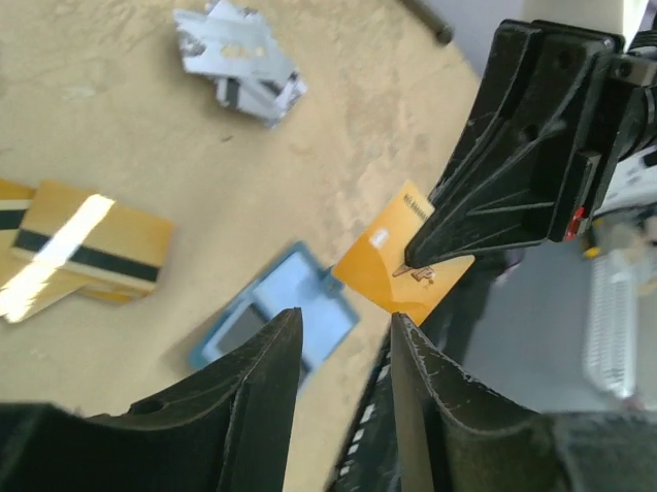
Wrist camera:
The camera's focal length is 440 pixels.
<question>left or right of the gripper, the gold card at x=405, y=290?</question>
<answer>right</answer>
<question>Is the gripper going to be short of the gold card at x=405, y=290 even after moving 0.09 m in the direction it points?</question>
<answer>no</answer>
